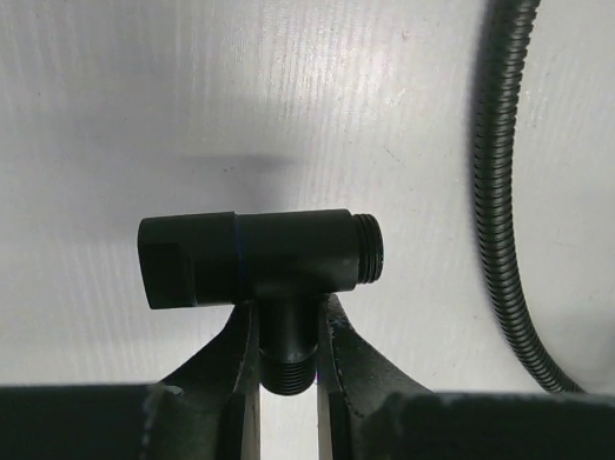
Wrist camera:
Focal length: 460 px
Which one is closer to the lens, the hose located at [502, 195] or the black T-shaped fitting located at [260, 260], in this image? black T-shaped fitting
Is the gap between the camera and point [129, 267] smaller than 0.1 meters? True or false? false
Depth reading at point [38, 47]? [metres] 0.140
Which is further off, point [121, 180] or point [388, 219]? point [388, 219]
